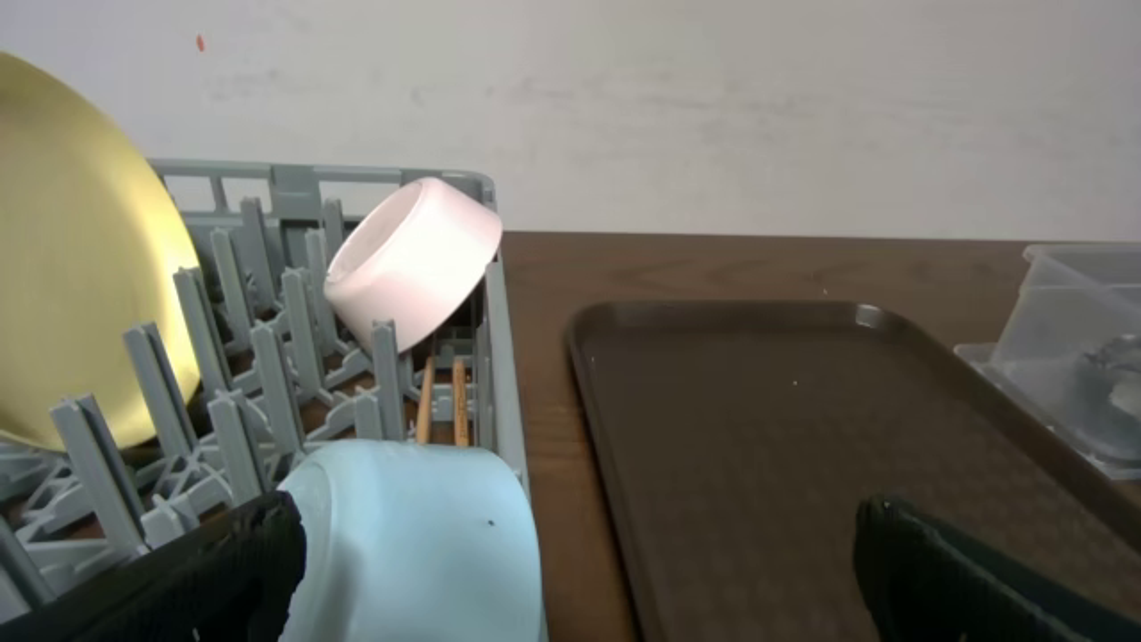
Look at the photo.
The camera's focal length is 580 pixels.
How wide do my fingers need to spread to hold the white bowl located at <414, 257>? around 102mm
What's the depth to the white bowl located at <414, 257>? around 313mm
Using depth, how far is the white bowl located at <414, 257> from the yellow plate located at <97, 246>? around 165mm
